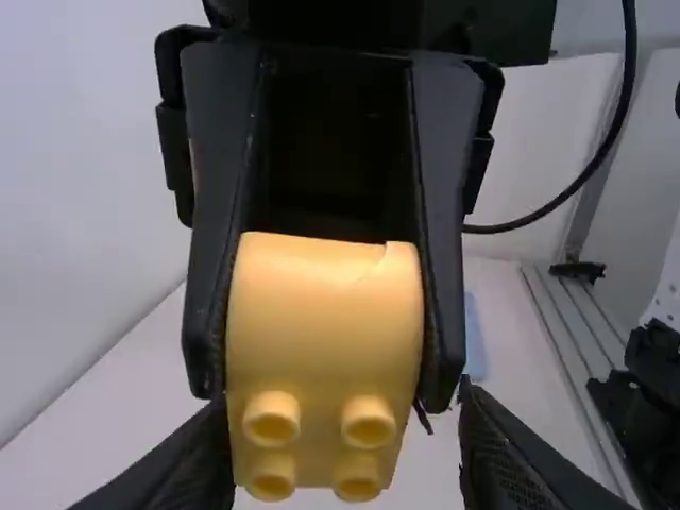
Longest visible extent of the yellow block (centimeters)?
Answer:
Roughly 4.7 centimeters.
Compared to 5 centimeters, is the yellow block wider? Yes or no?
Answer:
No
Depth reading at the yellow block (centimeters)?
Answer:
Maybe 6.5 centimeters.
